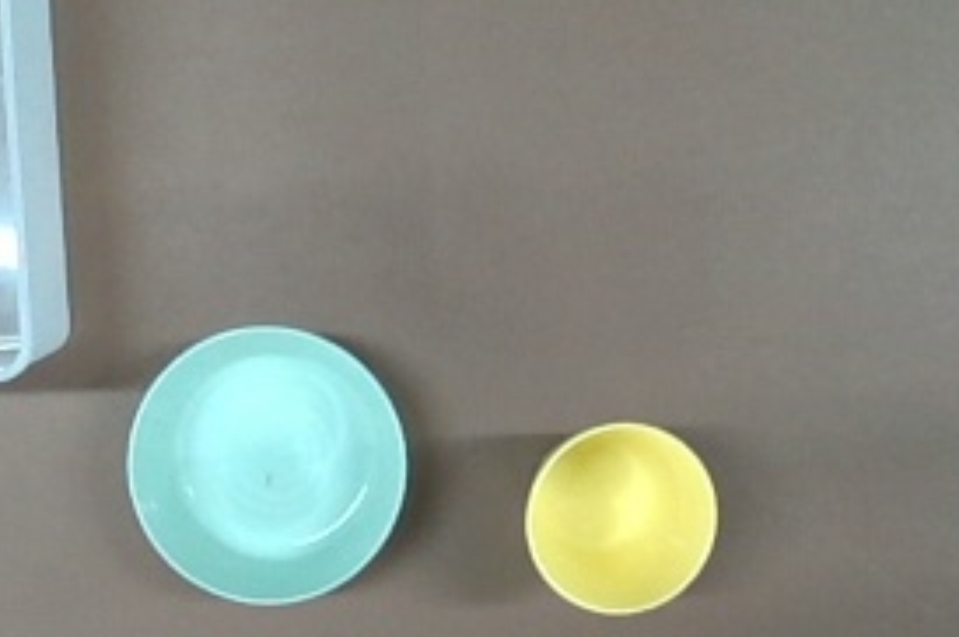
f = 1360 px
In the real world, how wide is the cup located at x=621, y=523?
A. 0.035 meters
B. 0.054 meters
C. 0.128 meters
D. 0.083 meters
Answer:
D. 0.083 meters
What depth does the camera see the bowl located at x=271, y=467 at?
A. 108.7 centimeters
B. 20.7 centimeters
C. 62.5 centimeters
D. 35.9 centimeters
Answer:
C. 62.5 centimeters
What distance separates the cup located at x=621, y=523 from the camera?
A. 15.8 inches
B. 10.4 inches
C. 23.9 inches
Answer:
C. 23.9 inches
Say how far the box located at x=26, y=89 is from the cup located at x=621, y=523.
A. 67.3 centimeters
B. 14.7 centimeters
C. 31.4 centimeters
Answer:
C. 31.4 centimeters
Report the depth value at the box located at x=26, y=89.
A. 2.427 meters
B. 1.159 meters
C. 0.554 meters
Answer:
C. 0.554 meters
